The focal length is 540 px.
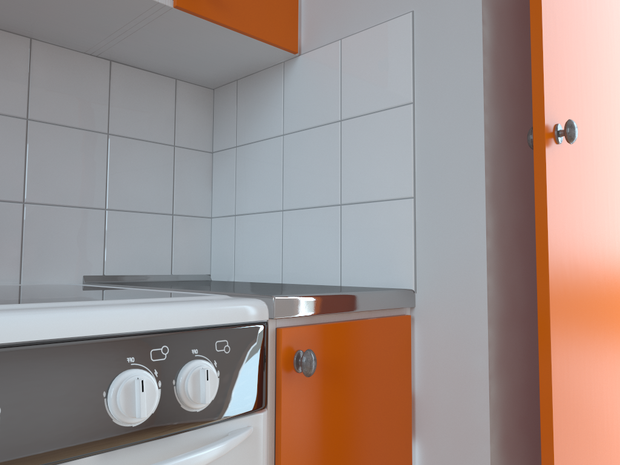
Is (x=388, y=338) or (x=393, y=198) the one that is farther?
(x=393, y=198)

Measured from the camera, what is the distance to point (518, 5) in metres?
1.07

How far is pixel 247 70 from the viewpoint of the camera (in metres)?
1.40

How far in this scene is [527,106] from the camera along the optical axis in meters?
1.08

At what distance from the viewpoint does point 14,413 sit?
1.70 feet

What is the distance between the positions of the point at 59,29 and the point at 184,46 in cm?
27

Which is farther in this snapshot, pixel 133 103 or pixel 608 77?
pixel 133 103

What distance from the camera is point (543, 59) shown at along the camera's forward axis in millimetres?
864

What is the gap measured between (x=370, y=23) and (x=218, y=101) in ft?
1.76

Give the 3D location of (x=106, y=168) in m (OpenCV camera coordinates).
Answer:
(-0.46, -0.14, 1.31)

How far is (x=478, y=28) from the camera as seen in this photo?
0.96 meters

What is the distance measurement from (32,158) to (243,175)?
0.50 metres

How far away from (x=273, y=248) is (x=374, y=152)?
1.19ft

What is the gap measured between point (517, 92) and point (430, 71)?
0.60ft

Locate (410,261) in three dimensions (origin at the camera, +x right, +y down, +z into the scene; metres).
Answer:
(0.23, 0.07, 1.03)

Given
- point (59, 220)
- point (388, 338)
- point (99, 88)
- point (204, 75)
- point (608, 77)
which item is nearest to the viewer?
point (388, 338)

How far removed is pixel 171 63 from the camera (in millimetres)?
1349

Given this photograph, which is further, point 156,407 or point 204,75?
point 204,75

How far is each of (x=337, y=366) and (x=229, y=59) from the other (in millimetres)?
817

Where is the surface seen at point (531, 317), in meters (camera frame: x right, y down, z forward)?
(0.46, 0.18, 1.05)

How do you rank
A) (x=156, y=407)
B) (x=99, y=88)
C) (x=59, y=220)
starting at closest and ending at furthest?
(x=156, y=407) → (x=59, y=220) → (x=99, y=88)

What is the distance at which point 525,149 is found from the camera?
1.06 metres

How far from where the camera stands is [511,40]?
1.04 m
